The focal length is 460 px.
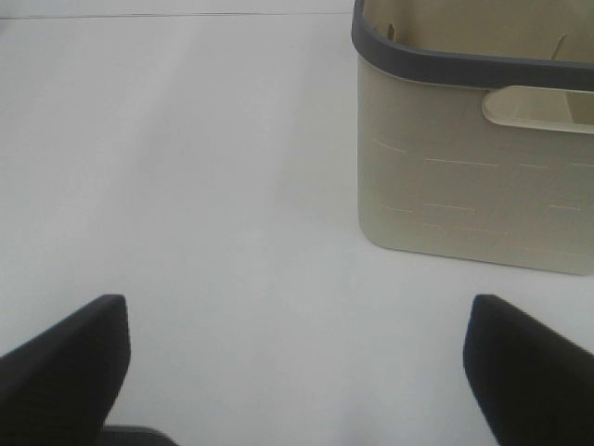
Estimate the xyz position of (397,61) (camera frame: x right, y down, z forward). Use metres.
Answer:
(0.053, -0.076, 0.245)

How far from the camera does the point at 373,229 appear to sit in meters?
0.392

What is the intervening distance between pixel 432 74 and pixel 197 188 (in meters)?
0.278

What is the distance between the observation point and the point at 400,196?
0.338 metres

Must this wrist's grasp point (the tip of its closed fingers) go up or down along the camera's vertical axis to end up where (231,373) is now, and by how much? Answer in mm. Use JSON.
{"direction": "down", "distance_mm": 90}

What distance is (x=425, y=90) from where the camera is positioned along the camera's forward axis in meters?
0.255

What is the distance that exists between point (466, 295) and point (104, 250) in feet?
1.022

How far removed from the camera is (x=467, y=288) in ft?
1.240

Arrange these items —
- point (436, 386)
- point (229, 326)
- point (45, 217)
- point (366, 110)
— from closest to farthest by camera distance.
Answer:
point (366, 110)
point (436, 386)
point (229, 326)
point (45, 217)

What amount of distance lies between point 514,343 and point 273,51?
0.553m

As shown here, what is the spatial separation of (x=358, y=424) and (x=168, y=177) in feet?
0.942

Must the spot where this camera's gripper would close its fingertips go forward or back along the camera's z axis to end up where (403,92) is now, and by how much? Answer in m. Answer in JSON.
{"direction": "forward", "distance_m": 0.141}

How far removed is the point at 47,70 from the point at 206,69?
201mm

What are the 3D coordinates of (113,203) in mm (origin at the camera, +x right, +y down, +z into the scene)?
(-176, -3, 449)

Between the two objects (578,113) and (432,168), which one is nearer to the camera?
(432,168)

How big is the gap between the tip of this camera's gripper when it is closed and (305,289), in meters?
0.265

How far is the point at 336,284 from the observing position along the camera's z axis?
384 millimetres

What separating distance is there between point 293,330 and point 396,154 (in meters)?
0.157

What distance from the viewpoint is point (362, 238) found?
413mm

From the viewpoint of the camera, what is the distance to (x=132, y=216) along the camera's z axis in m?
0.437

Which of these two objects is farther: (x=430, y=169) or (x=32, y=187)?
(x=32, y=187)

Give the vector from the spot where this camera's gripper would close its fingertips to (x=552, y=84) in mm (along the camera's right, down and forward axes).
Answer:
(126, -92, 112)

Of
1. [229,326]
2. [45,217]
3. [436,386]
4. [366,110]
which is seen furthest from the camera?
[45,217]

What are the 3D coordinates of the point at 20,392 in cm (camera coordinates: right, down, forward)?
(-4.4, 3.0, 7.5)

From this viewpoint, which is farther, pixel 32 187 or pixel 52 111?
pixel 52 111

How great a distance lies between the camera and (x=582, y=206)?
0.310 meters

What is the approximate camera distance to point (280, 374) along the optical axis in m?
0.340
